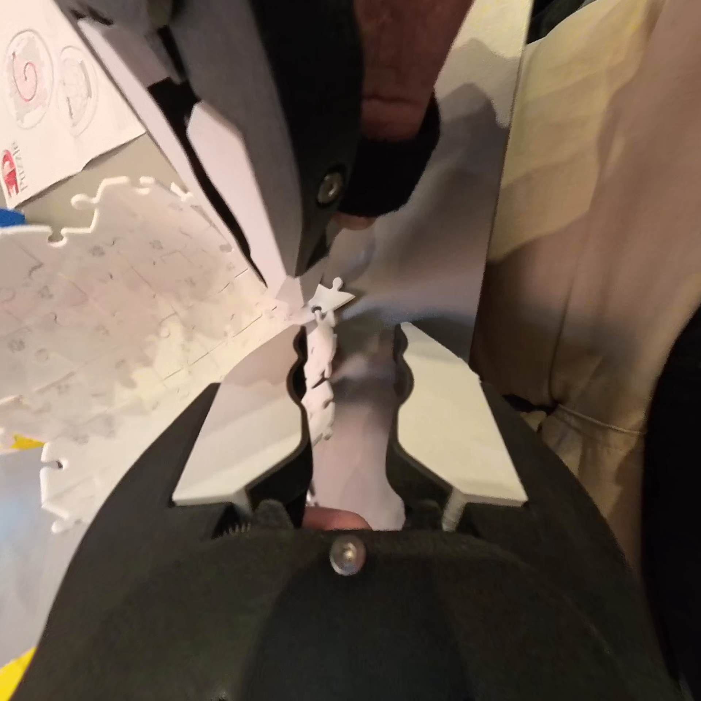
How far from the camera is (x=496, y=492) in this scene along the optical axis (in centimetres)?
6.2

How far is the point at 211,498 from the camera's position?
0.061 m

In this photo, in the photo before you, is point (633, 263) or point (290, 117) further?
point (633, 263)

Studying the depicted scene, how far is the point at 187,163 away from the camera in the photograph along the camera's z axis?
8.2 cm

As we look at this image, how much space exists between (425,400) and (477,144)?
0.113 metres

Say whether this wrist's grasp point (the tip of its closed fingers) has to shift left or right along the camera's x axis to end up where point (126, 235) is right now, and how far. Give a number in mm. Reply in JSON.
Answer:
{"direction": "left", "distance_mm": 96}

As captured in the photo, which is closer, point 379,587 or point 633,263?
point 379,587

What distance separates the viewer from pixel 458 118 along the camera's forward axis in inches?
4.91

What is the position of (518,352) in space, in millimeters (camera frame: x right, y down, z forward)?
(98, 1, 171)

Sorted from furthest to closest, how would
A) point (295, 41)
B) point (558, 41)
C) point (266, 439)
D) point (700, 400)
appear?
point (558, 41), point (700, 400), point (266, 439), point (295, 41)

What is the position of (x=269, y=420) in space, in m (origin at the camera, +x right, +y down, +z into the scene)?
(-0.022, 0.019, 0.079)

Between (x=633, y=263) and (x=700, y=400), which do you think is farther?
(x=633, y=263)

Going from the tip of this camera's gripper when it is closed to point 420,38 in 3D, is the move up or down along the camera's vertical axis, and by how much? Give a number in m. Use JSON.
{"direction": "up", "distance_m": 0.044}

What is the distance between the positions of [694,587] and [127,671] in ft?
0.523

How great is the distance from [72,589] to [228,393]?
4.8 centimetres

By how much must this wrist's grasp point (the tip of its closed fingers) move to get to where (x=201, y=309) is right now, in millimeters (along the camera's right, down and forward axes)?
(-80, -12, 16)

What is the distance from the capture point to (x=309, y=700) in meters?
0.036

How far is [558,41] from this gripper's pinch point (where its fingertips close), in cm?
18.3

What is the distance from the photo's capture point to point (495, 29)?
0.380 ft

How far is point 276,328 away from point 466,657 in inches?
5.85

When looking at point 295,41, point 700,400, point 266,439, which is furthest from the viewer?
point 700,400

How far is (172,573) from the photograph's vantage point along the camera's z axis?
47 mm

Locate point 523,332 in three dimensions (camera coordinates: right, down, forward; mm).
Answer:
(96, -10, 163)

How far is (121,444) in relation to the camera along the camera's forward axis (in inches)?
5.33

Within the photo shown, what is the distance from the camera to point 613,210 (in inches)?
5.00

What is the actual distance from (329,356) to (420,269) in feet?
0.194

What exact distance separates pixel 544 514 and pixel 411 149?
0.084 m
